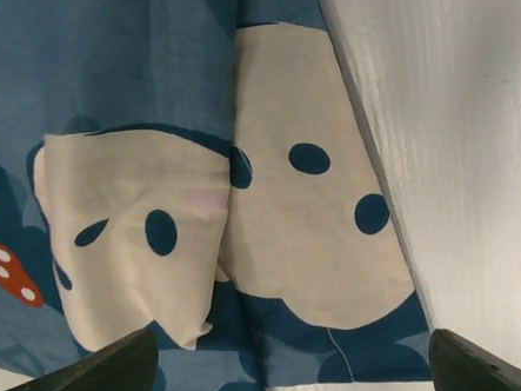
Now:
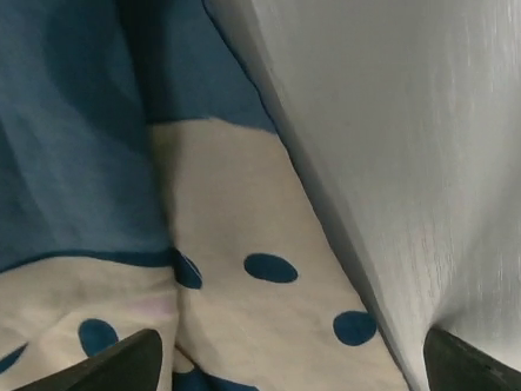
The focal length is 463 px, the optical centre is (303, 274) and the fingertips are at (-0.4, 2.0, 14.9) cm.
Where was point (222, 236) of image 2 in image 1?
[275, 128]
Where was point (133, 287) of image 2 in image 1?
[201, 171]
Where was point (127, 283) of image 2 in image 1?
[197, 165]
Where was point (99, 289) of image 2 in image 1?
[176, 167]
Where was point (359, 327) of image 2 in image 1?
[375, 213]
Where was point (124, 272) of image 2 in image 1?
[196, 154]
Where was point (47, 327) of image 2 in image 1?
[128, 204]
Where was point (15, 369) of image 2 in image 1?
[91, 248]
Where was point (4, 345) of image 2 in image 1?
[95, 211]
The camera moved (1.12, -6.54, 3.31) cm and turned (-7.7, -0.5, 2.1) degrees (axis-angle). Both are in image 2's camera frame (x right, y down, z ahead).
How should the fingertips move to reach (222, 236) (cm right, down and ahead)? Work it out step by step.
Same point in image 1: (275, 128)
Lens distortion: small
With the camera's turn undone = (275, 128) rotated by (7.7, 0.5, -2.1) degrees = (271, 57)
Shift in y = 57 - 236 = -179 px
Pixels from centre = 57 - 274 = -217 px
Depth = (focal length · move down - pixels from centre · move ahead) / shift = (463 · (-6.54) - (-217) · 3.31) / (-179) = (-3028.02 - (-718.27)) / (-179) = -2309.75 / (-179) = 12.9 cm
Right of the camera = (x - centre x) · depth / focal length = (222 - 303) · 12.9 / 463 = -2.3 cm
Down from the camera = (y - centre y) · depth / focal length = (236 - 274) · 12.9 / 463 = -1.1 cm
From the fingertips = (right, down, depth) - fingertips = (-2.3, -1.1, 12.9) - (-0.4, 2.0, 14.9) = (-1.9, -3.1, -2.0) cm
Would the fingertips close on that exact spot? no
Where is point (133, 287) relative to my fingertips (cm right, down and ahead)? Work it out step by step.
Same point in image 1: (201, 171)
Lens distortion: small
With the camera's turn undone = (201, 171) rotated by (7.7, 0.5, -2.1) degrees = (196, 108)
Shift in y = 108 - 287 = -179 px
Pixels from centre = 108 - 274 = -166 px
Depth = (focal length · move down - pixels from centre · move ahead) / shift = (463 · (-6.54) - (-166) · 3.31) / (-179) = (-3028.02 - (-549.46)) / (-179) = -2478.56 / (-179) = 13.8 cm
Right of the camera = (x - centre x) · depth / focal length = (133 - 303) · 13.8 / 463 = -5.1 cm
Down from the camera = (y - centre y) · depth / focal length = (287 - 274) · 13.8 / 463 = 0.4 cm
From the fingertips = (right, down, depth) - fingertips = (-5.1, 0.4, 13.8) - (-0.4, 2.0, 14.9) = (-4.7, -1.6, -1.1) cm
Would the fingertips close on that exact spot? maybe
